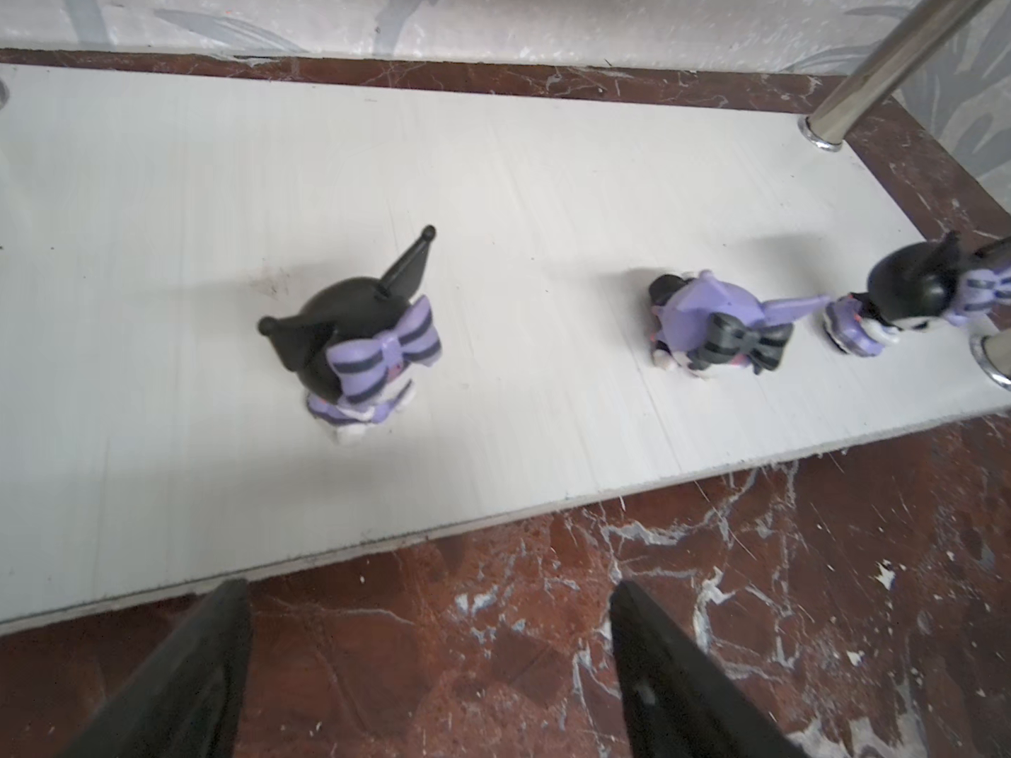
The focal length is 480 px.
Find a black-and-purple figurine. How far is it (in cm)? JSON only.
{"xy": [927, 285], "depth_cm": 18.2}
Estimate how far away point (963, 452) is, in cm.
29.9
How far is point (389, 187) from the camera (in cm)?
20.9
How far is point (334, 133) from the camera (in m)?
0.22
